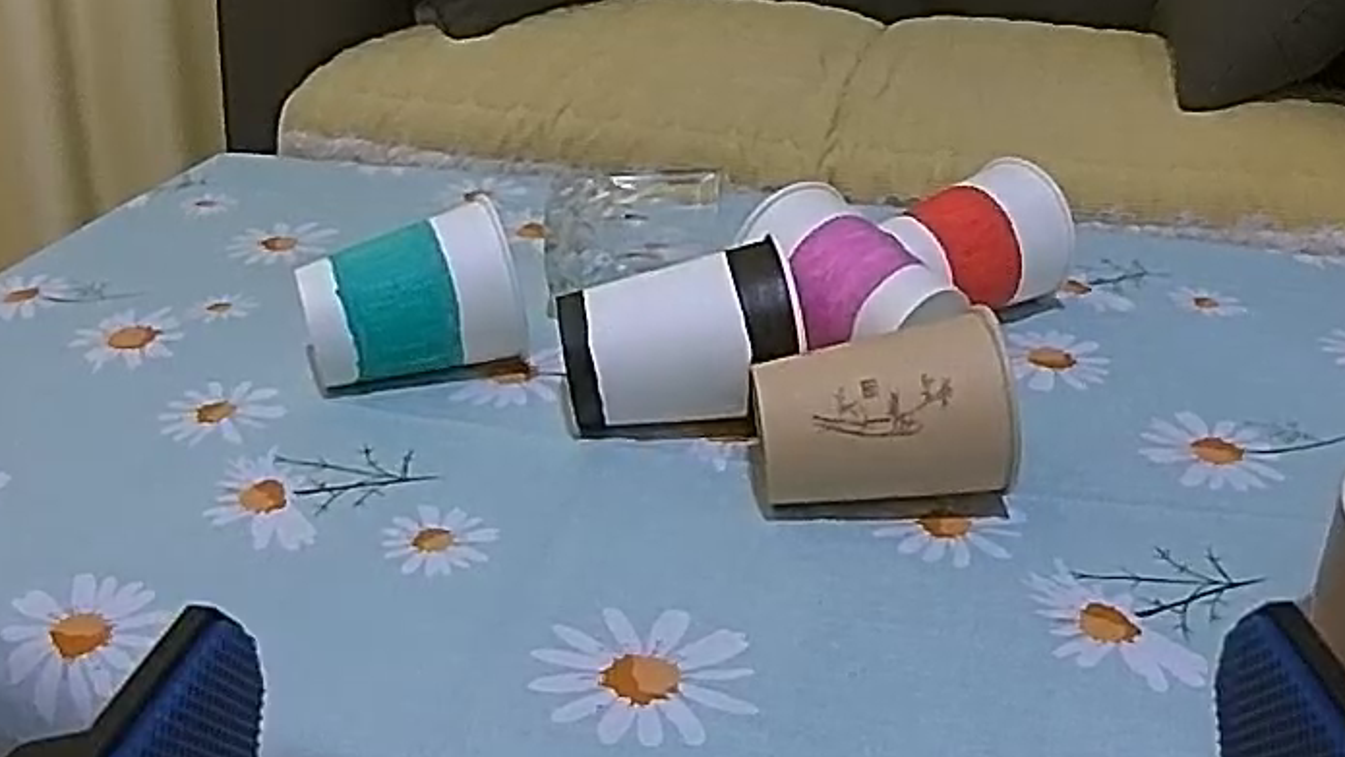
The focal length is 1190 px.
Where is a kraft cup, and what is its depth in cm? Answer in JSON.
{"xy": [885, 434], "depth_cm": 40.5}
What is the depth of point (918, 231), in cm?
55.2
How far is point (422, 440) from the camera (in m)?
0.469
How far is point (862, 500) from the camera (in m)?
0.427
